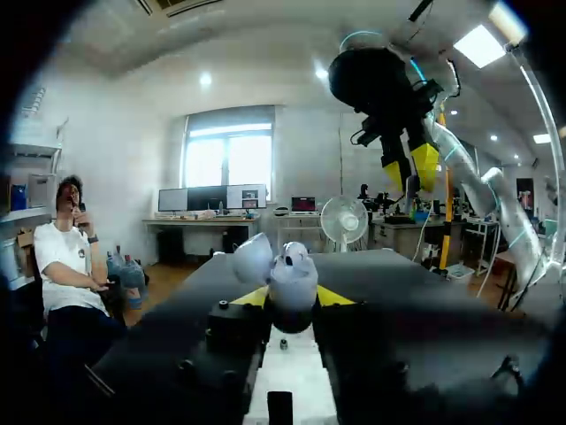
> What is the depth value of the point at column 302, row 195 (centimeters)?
281
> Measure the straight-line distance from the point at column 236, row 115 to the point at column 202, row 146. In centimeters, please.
79
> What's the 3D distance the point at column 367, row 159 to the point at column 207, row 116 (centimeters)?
283
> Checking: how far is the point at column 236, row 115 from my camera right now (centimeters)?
269
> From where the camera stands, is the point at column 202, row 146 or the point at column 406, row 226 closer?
point at column 406, row 226
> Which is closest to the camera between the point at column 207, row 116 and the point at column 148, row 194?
point at column 148, row 194
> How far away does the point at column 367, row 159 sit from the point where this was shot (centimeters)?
275
